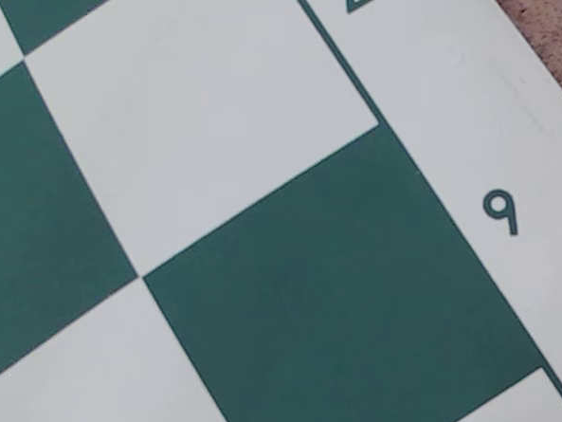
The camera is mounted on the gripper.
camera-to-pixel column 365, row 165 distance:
0.15 m
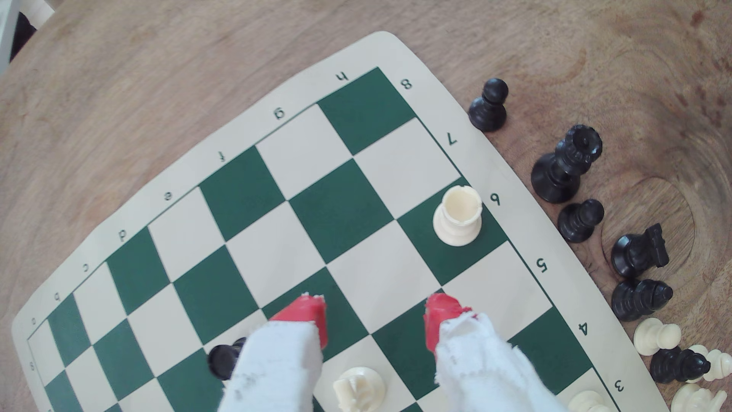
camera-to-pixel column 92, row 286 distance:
0.22 m
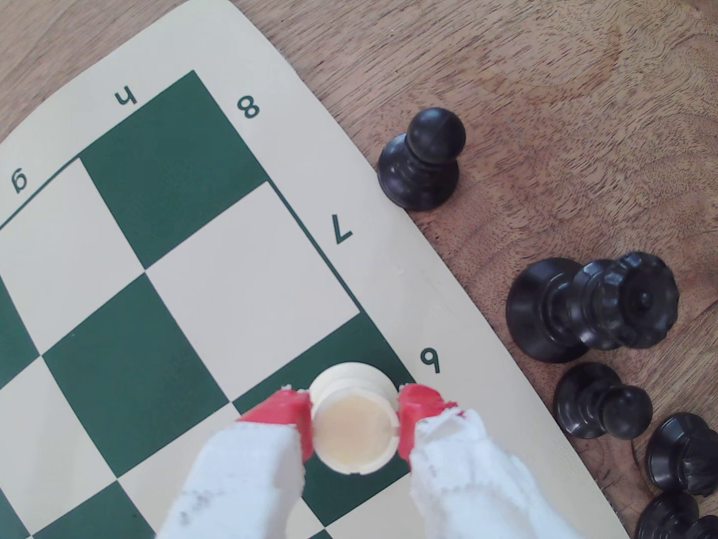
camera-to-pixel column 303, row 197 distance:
0.14 m
